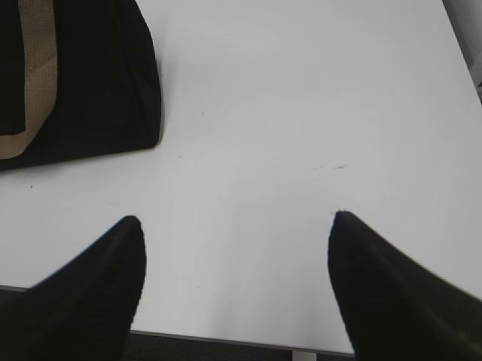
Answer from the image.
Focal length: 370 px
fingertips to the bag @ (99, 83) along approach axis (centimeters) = 24.3
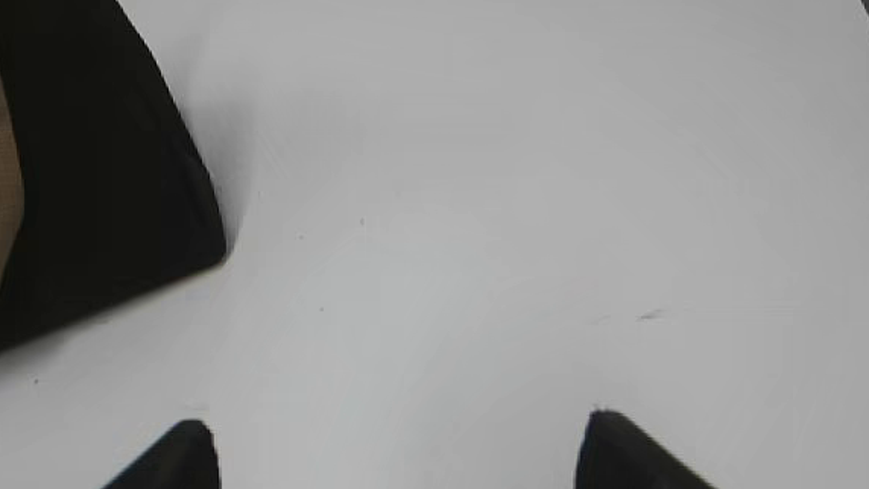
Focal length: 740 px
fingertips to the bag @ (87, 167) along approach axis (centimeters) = 23.8
